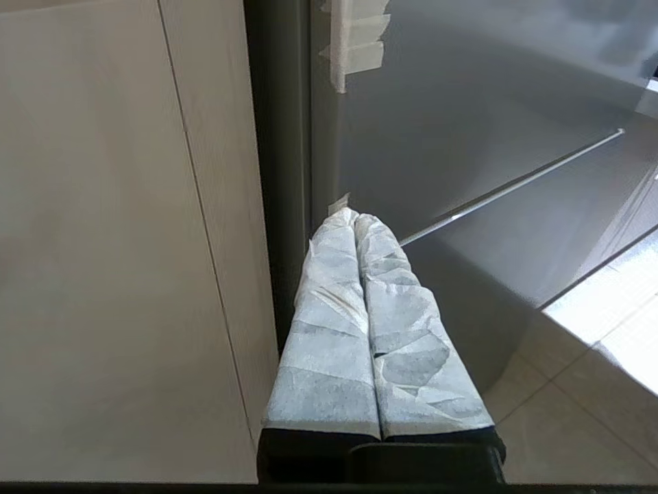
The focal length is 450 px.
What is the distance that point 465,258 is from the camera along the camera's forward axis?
0.667 metres

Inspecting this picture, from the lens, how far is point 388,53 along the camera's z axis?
366 millimetres

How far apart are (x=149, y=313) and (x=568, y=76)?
571 mm

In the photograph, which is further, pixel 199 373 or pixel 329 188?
pixel 199 373

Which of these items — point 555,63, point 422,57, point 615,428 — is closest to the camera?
point 422,57

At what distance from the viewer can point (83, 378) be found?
48.5cm

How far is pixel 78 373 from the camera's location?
476 millimetres

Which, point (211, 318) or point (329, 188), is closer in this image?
point (329, 188)

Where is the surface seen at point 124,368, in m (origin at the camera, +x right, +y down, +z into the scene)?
(-0.240, 0.142, 0.512)

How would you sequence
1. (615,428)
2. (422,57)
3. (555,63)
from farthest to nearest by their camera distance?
(615,428), (555,63), (422,57)

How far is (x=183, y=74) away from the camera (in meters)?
0.365

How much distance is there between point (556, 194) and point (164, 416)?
694 mm

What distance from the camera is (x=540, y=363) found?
1320mm

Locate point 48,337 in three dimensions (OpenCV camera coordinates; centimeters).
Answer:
(-27.8, 8.9, 42.8)

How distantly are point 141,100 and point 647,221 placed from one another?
1.686 metres

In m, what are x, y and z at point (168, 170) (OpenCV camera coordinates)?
(-0.147, -0.070, 0.404)

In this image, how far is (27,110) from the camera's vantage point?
312 mm

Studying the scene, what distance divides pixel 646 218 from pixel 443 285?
46.99 inches

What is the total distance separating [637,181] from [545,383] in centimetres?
60.0

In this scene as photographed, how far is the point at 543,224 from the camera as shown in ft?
2.563

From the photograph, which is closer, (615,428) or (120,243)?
(120,243)

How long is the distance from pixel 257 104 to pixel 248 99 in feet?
0.158

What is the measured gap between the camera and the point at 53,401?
1.567ft
